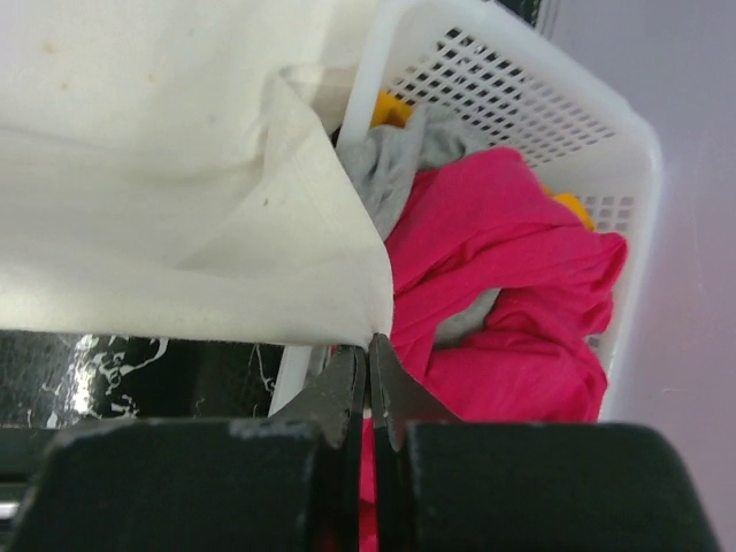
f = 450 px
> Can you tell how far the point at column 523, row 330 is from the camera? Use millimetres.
The range from the camera to the point at column 523, row 330 is 263 mm.
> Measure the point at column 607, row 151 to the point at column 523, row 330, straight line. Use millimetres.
From the point at column 607, row 151 to the point at column 523, row 330 it is 184 mm.
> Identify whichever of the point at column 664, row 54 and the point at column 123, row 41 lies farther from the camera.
Between the point at column 664, row 54 and the point at column 123, row 41, the more distant from the lens is the point at column 664, row 54.
